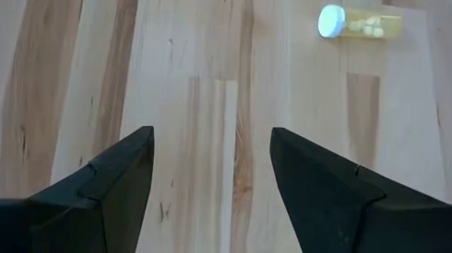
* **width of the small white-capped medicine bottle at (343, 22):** 0.9 in.
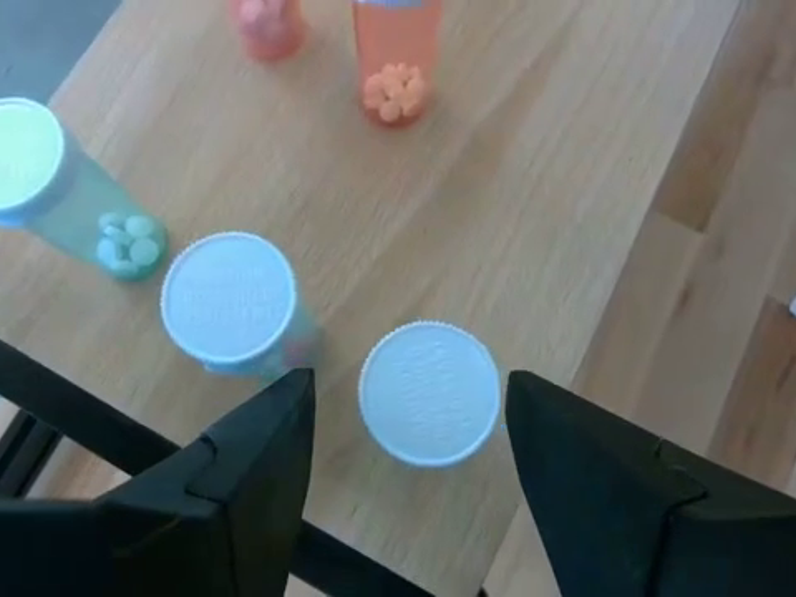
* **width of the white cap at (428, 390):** 1.0 in.
